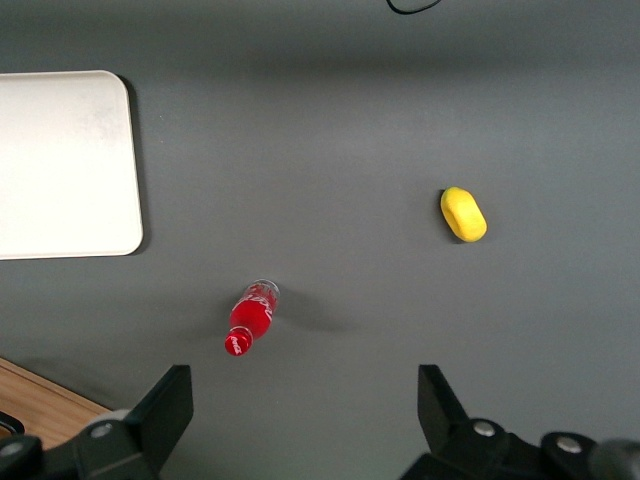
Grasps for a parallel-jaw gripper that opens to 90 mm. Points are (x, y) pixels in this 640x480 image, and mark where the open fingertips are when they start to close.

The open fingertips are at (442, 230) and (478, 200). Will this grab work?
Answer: Yes

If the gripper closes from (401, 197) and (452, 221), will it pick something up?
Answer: No

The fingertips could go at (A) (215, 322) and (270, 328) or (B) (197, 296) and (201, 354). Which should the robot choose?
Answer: A

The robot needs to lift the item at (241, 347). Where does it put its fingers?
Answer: [[222, 325], [261, 343]]

